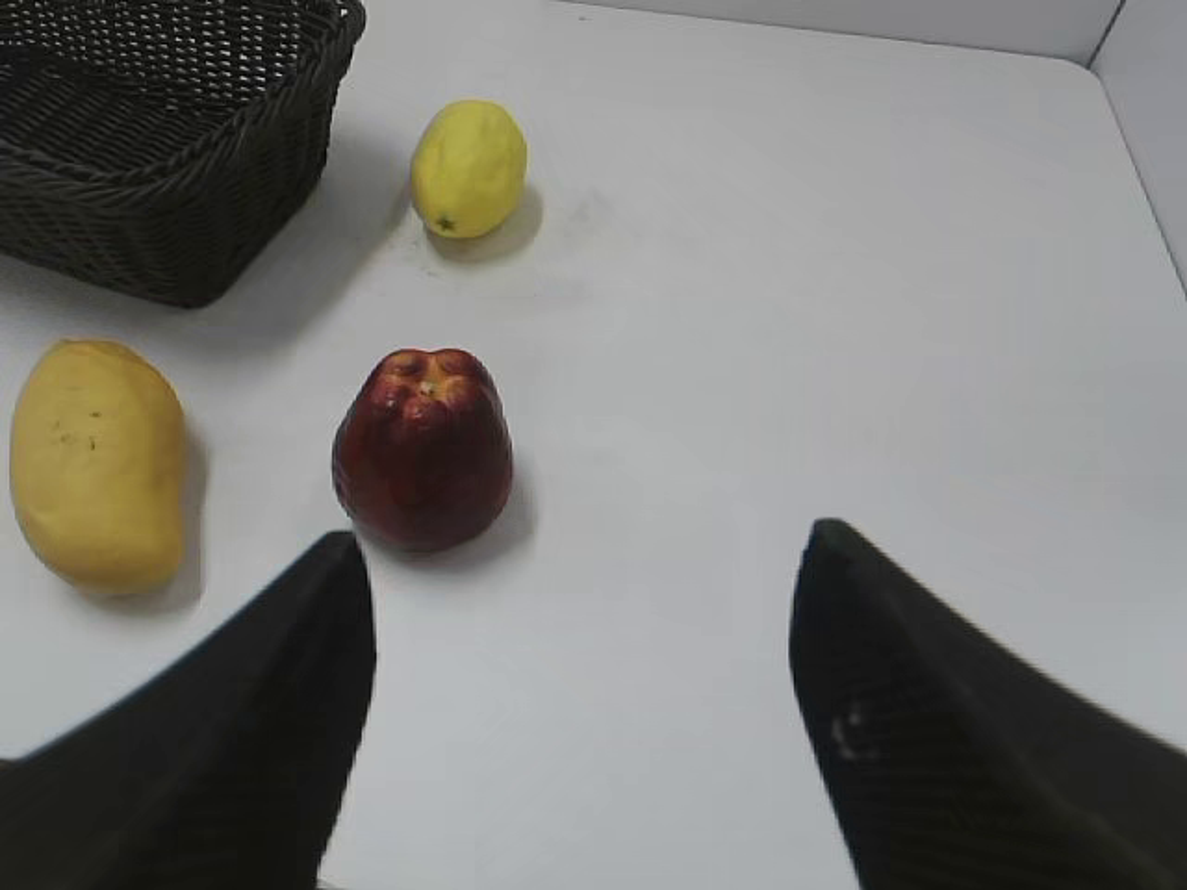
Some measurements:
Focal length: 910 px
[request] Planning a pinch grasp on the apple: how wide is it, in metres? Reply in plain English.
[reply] About 0.067 meters.
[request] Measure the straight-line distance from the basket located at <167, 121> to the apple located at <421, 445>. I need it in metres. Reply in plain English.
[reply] My estimate is 0.322 meters.
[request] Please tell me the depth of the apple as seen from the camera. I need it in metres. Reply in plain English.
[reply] 0.330 meters.
